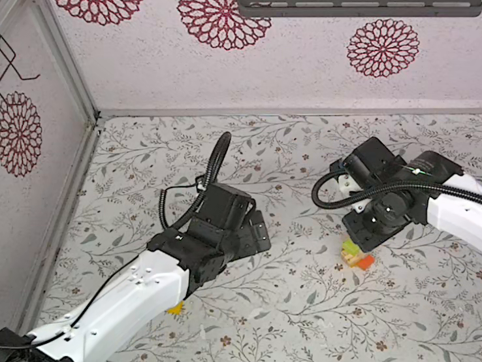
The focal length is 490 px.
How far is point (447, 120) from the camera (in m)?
1.233
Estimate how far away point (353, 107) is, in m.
1.277
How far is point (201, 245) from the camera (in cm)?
61.9
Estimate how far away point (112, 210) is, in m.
1.060
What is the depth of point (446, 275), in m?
0.956
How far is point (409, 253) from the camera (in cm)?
99.2
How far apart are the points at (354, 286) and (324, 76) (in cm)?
52.7
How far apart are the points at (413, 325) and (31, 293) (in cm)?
75.8
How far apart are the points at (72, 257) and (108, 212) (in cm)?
11.8
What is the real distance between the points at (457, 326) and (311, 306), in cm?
27.0
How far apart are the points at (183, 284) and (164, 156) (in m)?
0.626
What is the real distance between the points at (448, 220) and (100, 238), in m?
0.748
